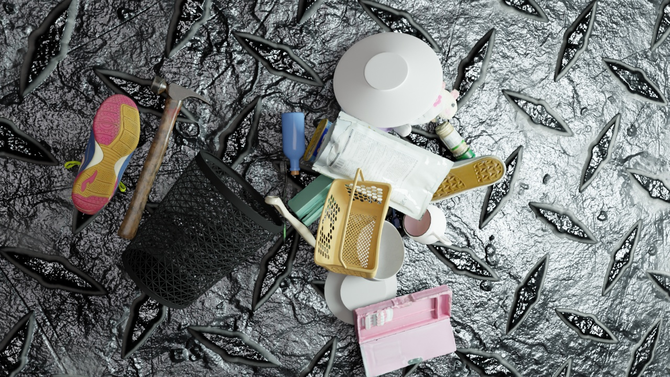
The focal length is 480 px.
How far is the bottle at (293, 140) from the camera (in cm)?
102.1
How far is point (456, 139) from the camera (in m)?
1.080
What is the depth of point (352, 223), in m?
0.866
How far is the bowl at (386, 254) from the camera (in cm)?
106.0
